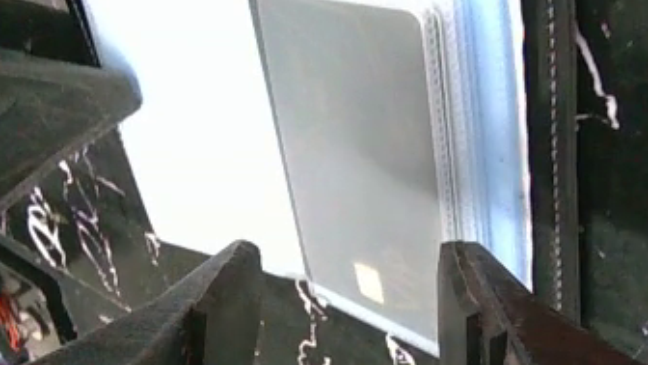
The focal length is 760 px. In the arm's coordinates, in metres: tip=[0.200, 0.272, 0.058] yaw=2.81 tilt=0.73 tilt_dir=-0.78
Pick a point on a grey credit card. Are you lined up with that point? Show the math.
Grey credit card: pixel (350, 153)
Where the gripper would land if it went straight down: (433, 187)
Error right in the picture ≈ -0.024 m
Error up in the picture ≈ -0.001 m
Picture right, in the arm's axes = (cos(yaw), sin(yaw)) = (cos(2.81), sin(2.81)) = (-0.946, 0.326)
Picture up, in the arm's axes = (-sin(yaw), cos(yaw)) = (-0.326, -0.946)
Move = error right × picture right + error up × picture up = -0.024 × (-0.946, 0.326) + (-0.001) × (-0.326, -0.946) = (0.023, -0.007) m
New position = tip + move = (0.200, 0.272) + (0.023, -0.007) = (0.223, 0.265) m
Distance to move = √(0.023² + (-0.007)²) = 0.024 m
Lined up (within 0.02 m)? 0.024 ≥ 0.02, so no
